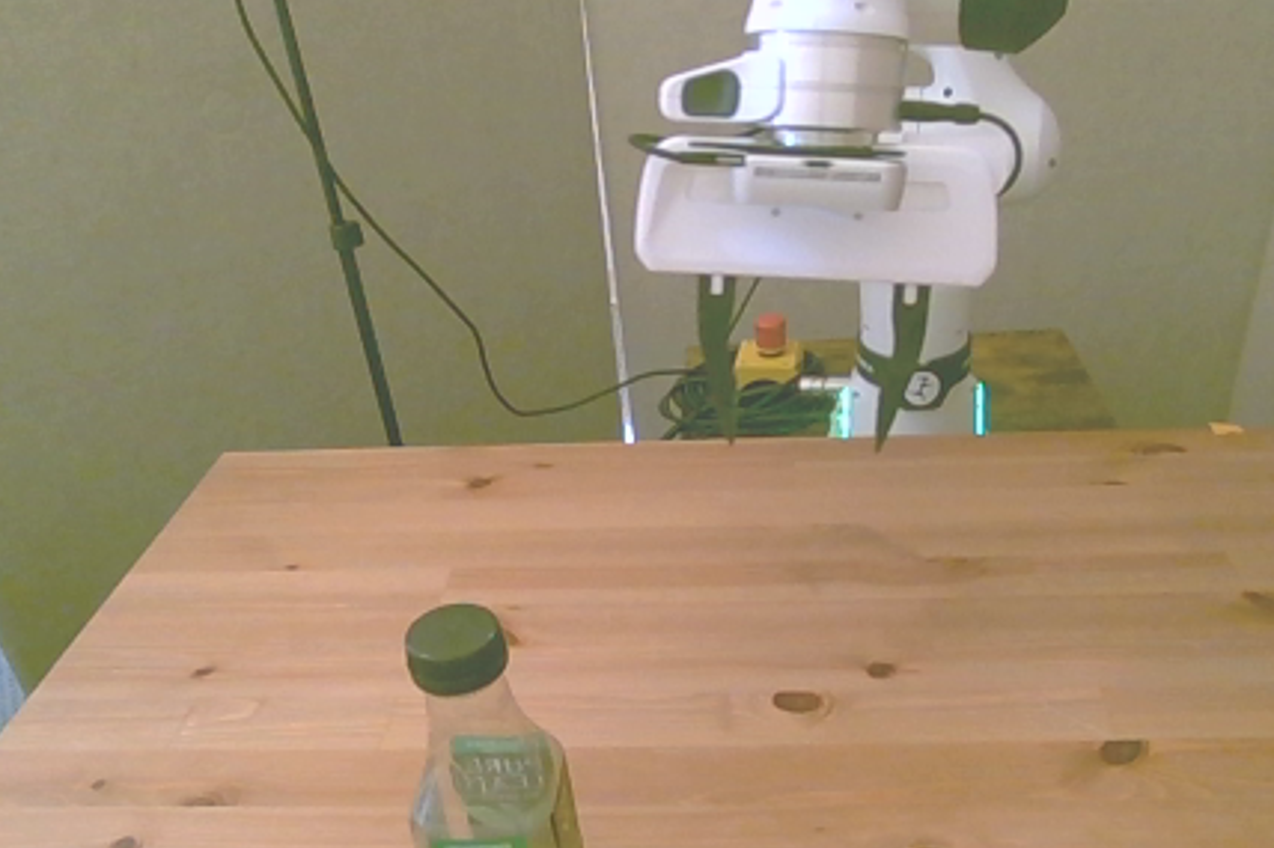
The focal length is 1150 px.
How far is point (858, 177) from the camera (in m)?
0.620
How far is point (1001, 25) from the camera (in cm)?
64.1
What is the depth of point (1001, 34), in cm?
64.7
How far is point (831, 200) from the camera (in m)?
0.626
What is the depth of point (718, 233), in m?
0.634
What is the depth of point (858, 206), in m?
0.623
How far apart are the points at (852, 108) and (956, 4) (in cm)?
11.3
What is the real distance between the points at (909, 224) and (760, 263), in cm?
8.3
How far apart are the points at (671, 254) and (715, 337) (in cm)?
5.4
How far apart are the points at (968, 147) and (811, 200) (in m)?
0.087
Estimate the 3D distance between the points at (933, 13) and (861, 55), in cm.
9.7
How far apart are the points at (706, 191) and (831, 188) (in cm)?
6.8
